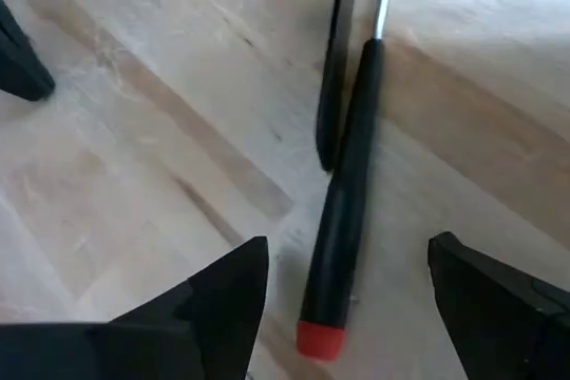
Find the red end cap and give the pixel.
(319,340)
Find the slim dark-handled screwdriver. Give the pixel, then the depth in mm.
(341,211), 110 millimetres
